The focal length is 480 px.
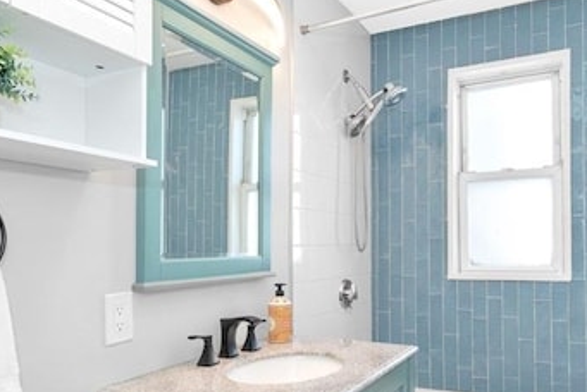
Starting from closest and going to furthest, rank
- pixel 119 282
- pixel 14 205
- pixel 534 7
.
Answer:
pixel 14 205
pixel 119 282
pixel 534 7

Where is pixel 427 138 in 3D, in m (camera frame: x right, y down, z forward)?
(0.80, -0.33, 2.78)

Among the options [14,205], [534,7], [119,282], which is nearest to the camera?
[14,205]

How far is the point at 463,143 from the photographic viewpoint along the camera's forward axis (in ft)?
8.98

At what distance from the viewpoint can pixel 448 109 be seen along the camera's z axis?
2730 mm

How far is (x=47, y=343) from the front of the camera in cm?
118

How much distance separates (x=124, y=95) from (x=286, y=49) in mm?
1083

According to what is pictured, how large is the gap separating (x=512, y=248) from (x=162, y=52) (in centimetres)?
204

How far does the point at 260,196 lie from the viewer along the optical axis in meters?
1.88

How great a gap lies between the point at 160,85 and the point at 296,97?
33.2 inches

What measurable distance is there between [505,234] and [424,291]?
0.56 meters

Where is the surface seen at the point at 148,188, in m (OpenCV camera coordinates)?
(-0.40, -0.02, 1.44)

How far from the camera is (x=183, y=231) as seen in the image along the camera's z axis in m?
1.55

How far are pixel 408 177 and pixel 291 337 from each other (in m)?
1.40

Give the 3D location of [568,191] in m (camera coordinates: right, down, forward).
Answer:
(1.44, -0.02, 2.37)

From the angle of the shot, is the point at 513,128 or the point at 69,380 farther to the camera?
the point at 513,128

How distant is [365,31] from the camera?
2.93 m

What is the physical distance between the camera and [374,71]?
3.00m

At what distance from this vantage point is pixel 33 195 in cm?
119

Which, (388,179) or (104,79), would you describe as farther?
(388,179)

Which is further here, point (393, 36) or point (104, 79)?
point (393, 36)

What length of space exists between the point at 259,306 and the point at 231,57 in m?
0.91

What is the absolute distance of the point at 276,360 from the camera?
1602 mm
